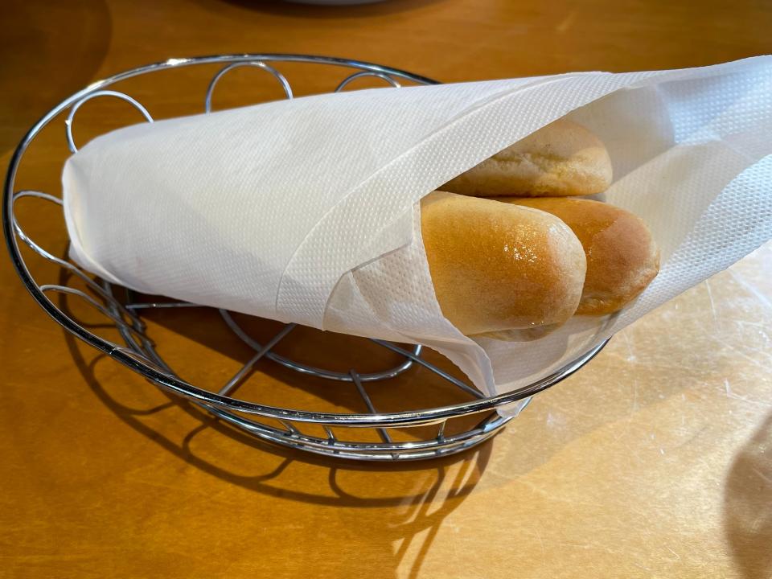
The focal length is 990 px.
In this image, is the browned breadstick crust at x=499, y=264 narrower than 3 centimetres? Write 1 for yes and 0 for no.
Answer: 0
Would you say the metal wire basket at x=263, y=353 is wider than 9.1 centimetres? Write 1 for yes and 0 for no.
Answer: 1
Camera distance of the metal wire basket at x=263, y=353? Tell me briefly.
Answer: Estimated at 41.0 centimetres.
Depth of the browned breadstick crust at x=499, y=264 from the viewer? Tell me briefly.
Answer: I'd estimate 34.4 centimetres.
